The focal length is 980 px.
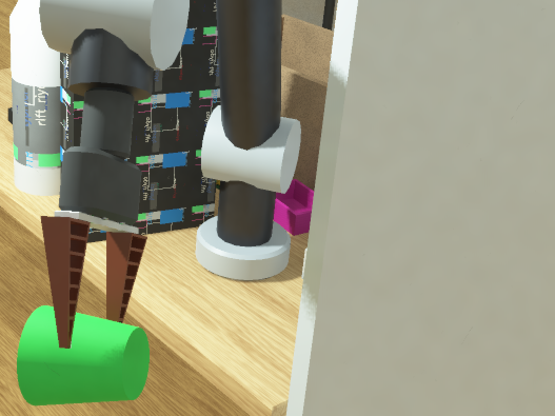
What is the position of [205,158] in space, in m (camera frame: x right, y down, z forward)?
(-0.081, -0.056, 1.105)

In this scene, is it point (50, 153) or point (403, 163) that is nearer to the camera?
point (403, 163)

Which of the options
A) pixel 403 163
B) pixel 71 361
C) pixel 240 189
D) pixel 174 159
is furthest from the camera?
pixel 174 159

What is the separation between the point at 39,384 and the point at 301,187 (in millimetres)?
662

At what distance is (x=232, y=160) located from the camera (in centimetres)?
109.7

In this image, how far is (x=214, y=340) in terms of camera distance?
3.399 ft

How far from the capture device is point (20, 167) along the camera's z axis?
1.289m

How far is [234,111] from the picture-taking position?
41.60 inches

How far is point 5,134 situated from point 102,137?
769 millimetres

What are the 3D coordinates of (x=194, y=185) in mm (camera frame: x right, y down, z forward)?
(-105, -28, 1229)

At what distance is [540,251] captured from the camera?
3.525 feet

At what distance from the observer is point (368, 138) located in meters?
0.795

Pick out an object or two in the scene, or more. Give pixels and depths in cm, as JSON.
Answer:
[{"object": "cup", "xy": [84, 365], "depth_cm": 72.0}]

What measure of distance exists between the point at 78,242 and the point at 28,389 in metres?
0.119

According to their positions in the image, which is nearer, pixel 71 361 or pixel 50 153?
pixel 71 361

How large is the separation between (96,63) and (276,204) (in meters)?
0.565

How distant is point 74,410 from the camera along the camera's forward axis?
217.5cm

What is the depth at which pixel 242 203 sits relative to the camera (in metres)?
1.128
